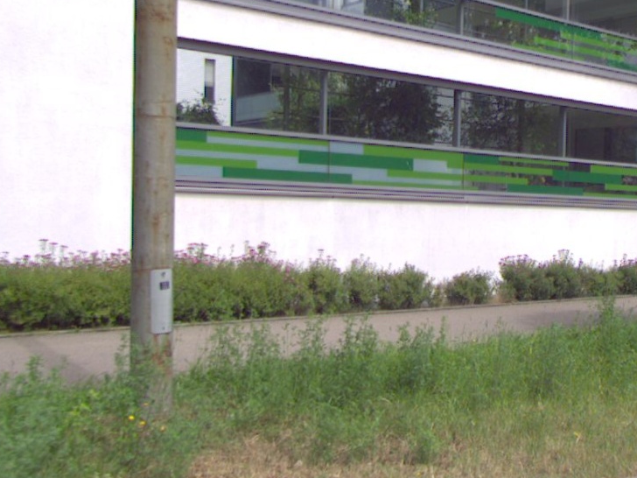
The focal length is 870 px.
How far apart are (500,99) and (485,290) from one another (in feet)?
18.9

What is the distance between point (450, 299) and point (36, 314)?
6587 millimetres

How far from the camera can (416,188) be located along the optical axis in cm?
1526

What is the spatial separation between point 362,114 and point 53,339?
8.46 meters

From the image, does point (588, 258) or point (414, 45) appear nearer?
point (414, 45)

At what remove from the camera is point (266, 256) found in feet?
42.9

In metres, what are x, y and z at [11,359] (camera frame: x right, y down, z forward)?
(-2.88, 1.09, 8.62)

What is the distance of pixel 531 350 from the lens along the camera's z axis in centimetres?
720

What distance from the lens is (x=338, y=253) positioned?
47.0 feet

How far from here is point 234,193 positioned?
13.2m

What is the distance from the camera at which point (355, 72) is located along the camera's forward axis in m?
14.4

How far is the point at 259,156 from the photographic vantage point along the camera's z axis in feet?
44.5

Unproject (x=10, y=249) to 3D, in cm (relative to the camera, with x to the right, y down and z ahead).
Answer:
(-385, 12, 1148)

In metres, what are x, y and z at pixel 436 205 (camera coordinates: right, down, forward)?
(2.12, -0.58, 15.43)

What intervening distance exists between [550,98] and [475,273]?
4.81 m

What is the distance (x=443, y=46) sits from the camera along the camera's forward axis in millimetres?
15365

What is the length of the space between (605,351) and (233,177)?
698cm

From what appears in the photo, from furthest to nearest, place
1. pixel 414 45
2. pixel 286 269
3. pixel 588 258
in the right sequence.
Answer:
pixel 588 258
pixel 414 45
pixel 286 269

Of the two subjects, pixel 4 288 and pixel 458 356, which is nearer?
pixel 458 356

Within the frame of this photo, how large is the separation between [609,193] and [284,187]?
8190 mm

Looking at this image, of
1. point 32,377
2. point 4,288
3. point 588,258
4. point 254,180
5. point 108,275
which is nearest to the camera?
point 32,377

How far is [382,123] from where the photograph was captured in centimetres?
1652

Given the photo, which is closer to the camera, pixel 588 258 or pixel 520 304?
pixel 520 304
